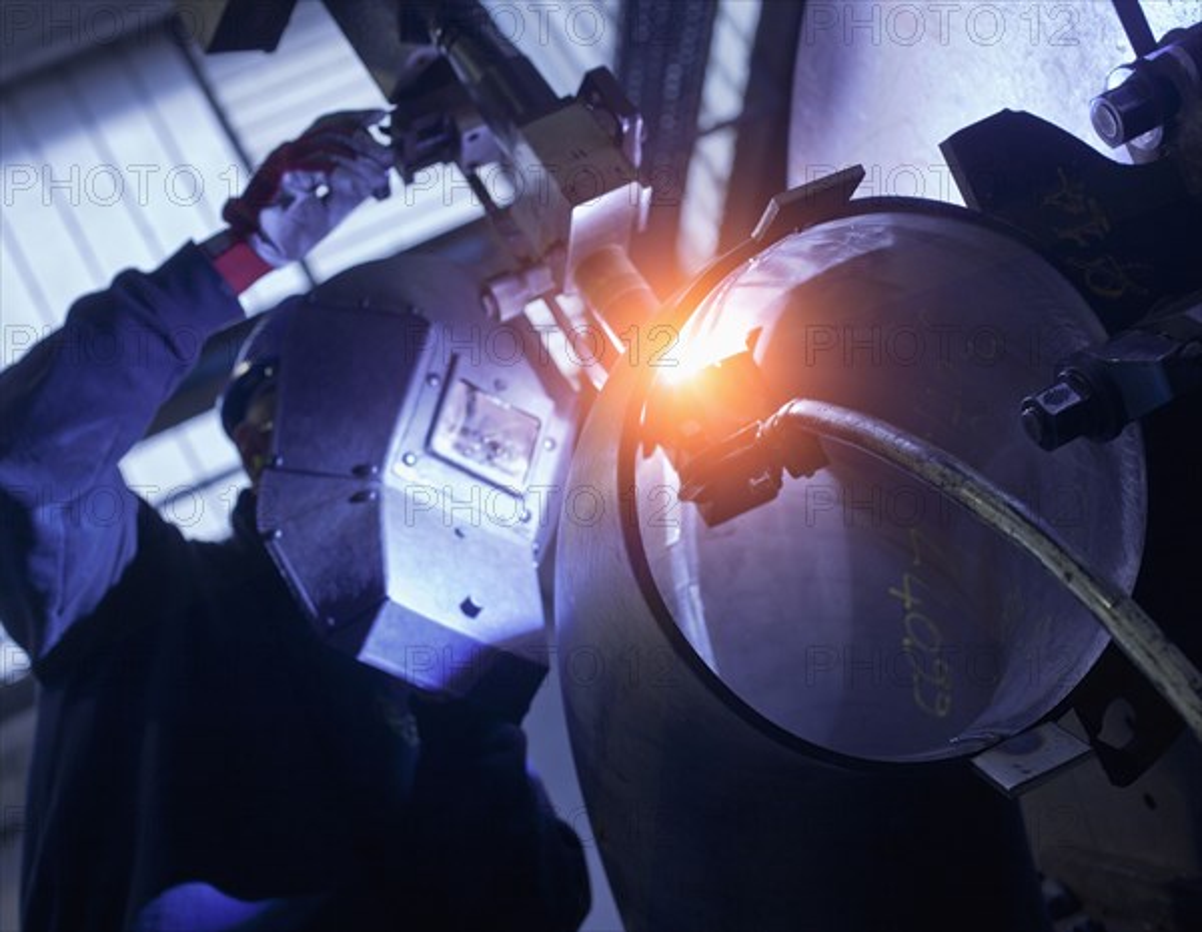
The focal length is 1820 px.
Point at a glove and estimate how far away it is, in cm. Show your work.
Position in the image: (311, 185)
Endpoints: (247, 241), (385, 115)
Apparent span = sqrt((385 - 247)**2 + (241 - 115)**2) = 187 px
Physical span ~ 17.0 cm
Depth = focal length * physical span / apparent span = 1820 * 17.0 / 187 = 165.5 cm
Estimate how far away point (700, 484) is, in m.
1.172
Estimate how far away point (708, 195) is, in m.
1.995
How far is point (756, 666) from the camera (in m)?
1.264
